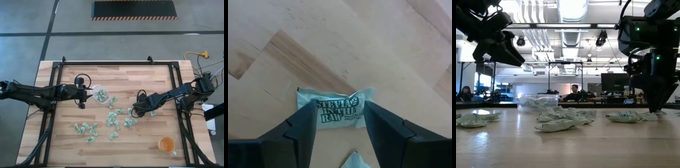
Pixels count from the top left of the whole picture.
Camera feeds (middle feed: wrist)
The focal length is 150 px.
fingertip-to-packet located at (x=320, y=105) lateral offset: 1.6 centimeters to the left
